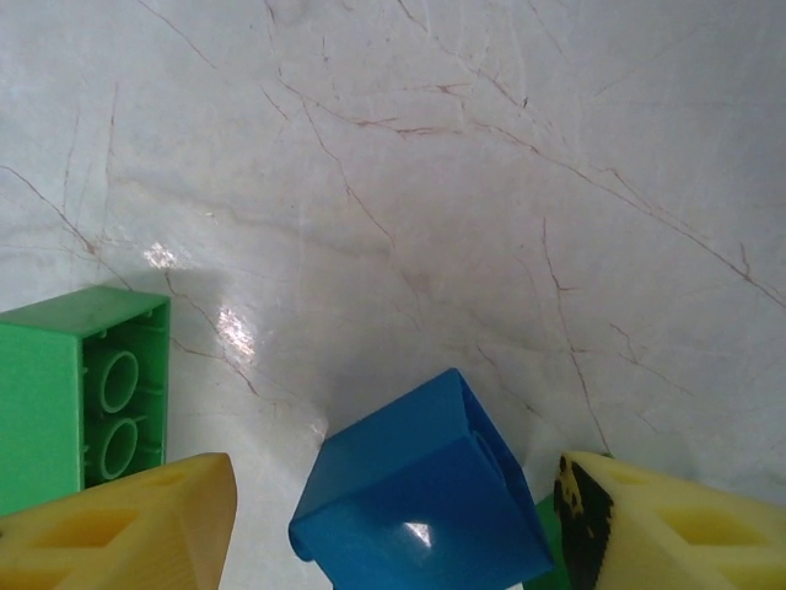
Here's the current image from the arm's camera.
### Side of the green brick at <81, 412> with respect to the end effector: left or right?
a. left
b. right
a.

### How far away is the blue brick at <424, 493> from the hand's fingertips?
0.8cm

